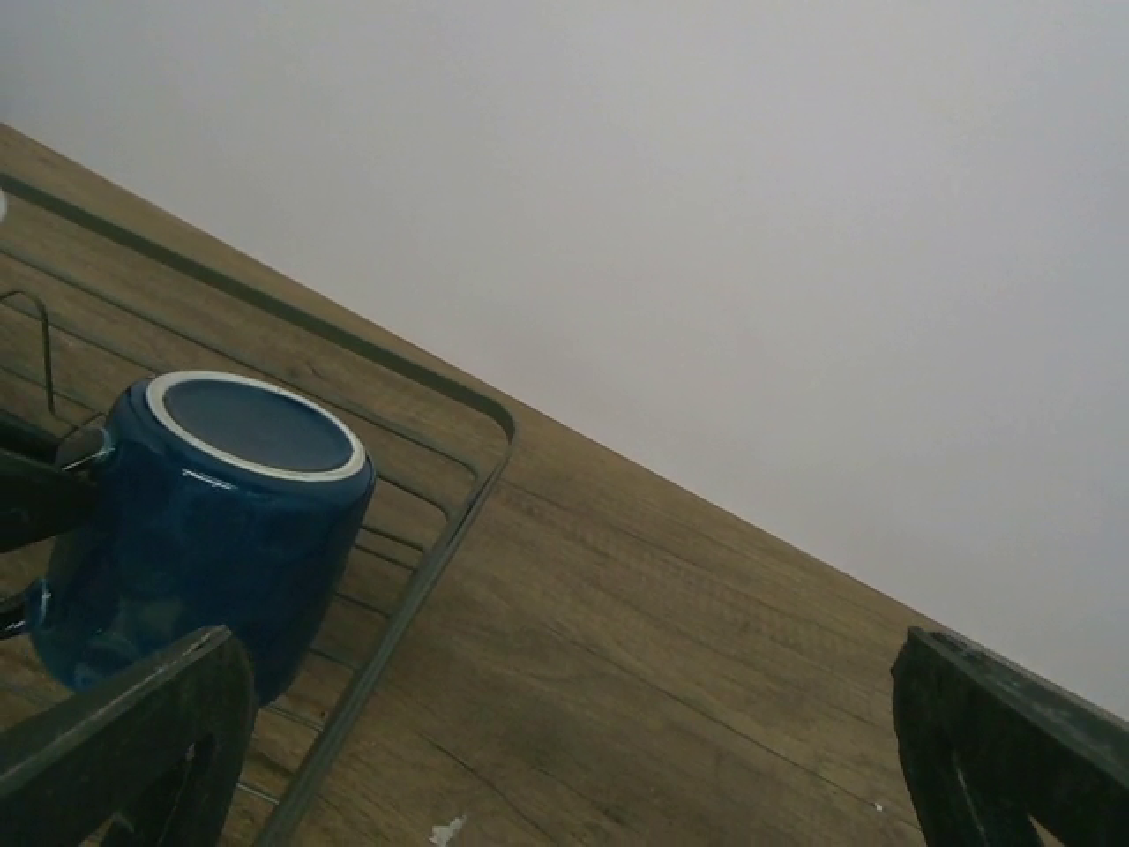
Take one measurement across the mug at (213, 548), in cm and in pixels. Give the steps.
True size ≈ 7.3 cm
Edge pixels: (92, 512), (336, 586)
Apparent size = √((336 - 92)² + (586 - 512)²) = 255 px
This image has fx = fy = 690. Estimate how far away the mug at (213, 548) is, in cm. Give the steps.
Distance from the camera = focal length × true size / apparent size = 690 × 7.3 / 255 = 19.8 cm
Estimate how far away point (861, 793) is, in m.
0.36
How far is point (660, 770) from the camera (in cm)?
33.3
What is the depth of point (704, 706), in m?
0.37
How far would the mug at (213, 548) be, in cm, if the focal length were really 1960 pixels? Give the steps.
Distance from the camera = focal length × true size / apparent size = 1960 × 7.3 / 255 = 56.1 cm
